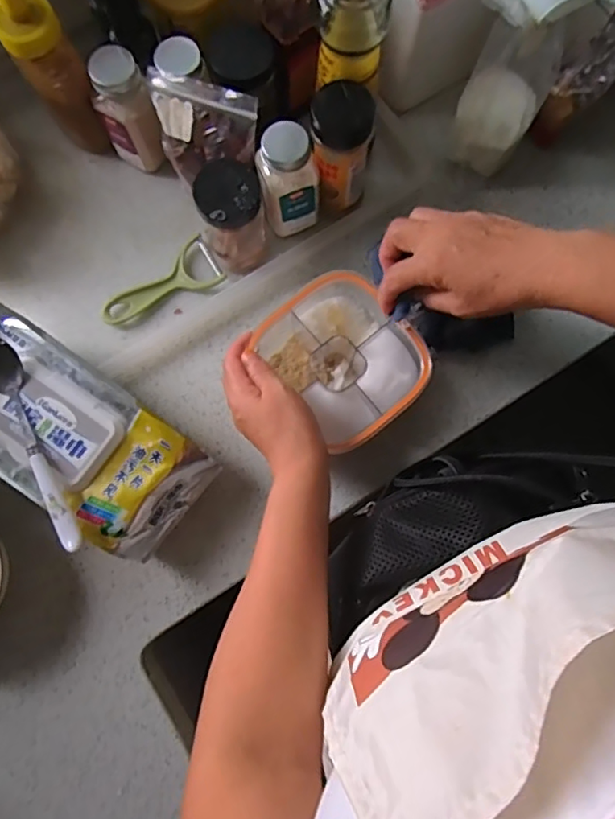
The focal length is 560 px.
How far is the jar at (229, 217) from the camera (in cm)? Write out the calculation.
Edges: (217, 160), (246, 274)
Physical span: about 11.2 cm
Span in pixels = sqrt((246 - 217)^2 + (274 - 160)^2) = 118 px
Distance = focal length * physical span / span in pixels = 560 * 11.2 / 118 = 53.2 cm
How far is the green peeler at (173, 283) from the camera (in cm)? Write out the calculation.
Edges: (110, 325), (210, 250)
Physical span: about 12.7 cm
Span in pixels = sqrt((210 - 110)^2 + (325 - 250)^2) = 125 px
Distance = focal length * physical span / span in pixels = 560 * 12.7 / 125 = 56.9 cm
